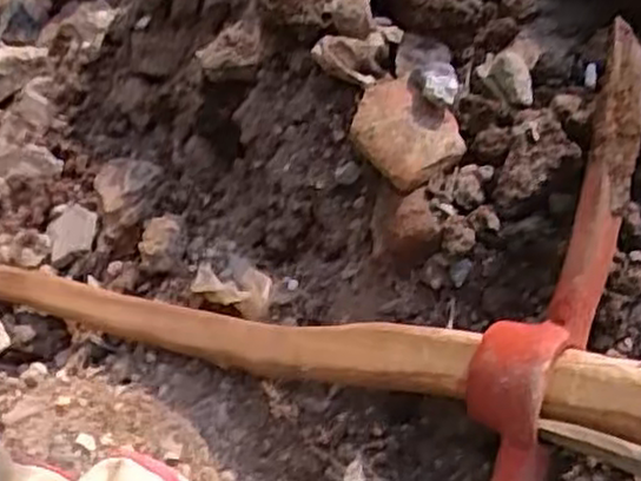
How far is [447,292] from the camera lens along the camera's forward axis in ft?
1.979

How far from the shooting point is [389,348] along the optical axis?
0.554 m

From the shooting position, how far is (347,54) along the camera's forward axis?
0.682 metres

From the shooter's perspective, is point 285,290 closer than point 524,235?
No

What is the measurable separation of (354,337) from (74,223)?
436 mm

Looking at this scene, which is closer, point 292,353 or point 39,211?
point 292,353

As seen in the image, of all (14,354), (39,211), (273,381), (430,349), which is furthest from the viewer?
(39,211)

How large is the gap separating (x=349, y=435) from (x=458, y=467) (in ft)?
0.279

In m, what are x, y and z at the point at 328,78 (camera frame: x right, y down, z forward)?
(0.006, -0.132, 0.694)

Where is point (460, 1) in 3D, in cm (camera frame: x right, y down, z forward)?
(11.2, -19.2, 68.3)

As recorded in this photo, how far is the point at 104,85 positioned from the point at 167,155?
0.124 metres

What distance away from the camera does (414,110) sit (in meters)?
0.637

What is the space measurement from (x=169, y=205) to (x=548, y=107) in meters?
0.403

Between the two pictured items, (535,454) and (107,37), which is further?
(107,37)

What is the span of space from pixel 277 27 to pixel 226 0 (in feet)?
0.446

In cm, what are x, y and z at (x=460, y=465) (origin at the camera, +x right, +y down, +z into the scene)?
(9.6, 15.5, 58.7)

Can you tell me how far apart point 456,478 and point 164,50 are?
56.4 centimetres

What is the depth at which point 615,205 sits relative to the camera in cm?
52.1

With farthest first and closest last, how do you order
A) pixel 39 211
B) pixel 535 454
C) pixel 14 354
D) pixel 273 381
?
pixel 39 211, pixel 14 354, pixel 273 381, pixel 535 454

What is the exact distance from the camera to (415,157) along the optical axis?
24.26 inches

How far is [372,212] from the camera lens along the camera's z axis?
66.4 cm

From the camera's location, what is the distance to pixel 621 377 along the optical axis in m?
0.464

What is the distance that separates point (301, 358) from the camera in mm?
595
